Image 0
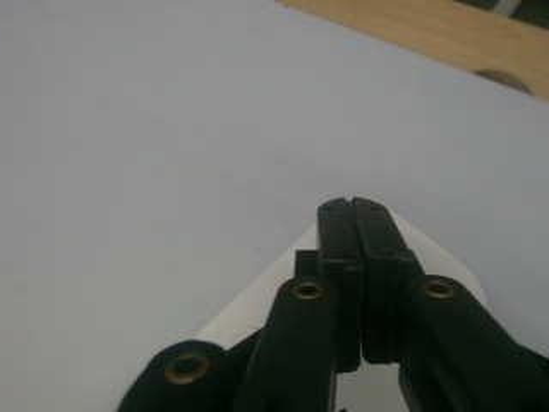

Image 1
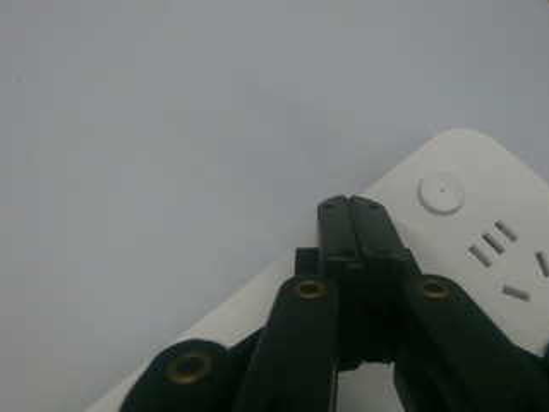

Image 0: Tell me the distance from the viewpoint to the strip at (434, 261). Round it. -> 5 inches
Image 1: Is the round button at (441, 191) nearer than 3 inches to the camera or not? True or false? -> False
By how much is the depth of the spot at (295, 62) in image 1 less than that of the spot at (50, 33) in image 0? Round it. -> 4 inches
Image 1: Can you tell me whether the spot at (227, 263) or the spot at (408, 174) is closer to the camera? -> The spot at (408, 174)
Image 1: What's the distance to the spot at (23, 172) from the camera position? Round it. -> 6 inches
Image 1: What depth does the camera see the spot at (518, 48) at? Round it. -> 7 inches
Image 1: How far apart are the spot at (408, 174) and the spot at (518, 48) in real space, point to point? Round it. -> 5 inches
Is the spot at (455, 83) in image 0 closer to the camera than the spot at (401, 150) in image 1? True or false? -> False
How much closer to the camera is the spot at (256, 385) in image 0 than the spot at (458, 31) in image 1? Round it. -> 5 inches
